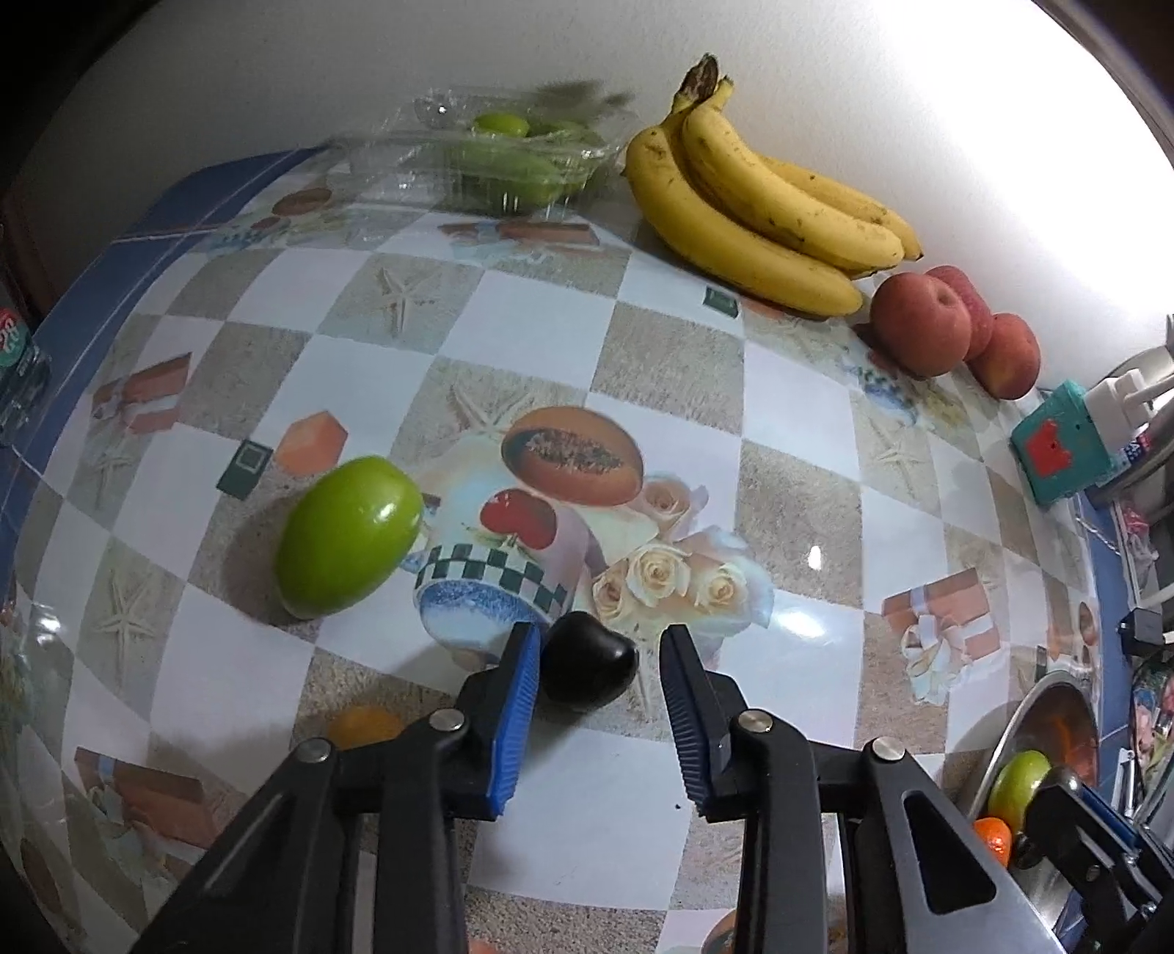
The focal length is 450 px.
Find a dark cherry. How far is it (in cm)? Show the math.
Pixel: (588, 664)
Edges: (546, 642), (624, 691)
Size in the image = sqrt((624 - 546)^2 + (691 - 642)^2) = 92 px
Physical size ≈ 2.7 cm
Depth = focal length * physical size / size in the image = 450 * 2.7 / 92 = 13.2 cm
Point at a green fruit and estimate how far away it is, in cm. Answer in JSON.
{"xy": [352, 528], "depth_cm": 11.1}
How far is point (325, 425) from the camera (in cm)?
15.5
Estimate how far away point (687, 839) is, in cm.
12.0
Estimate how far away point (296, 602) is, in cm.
11.1
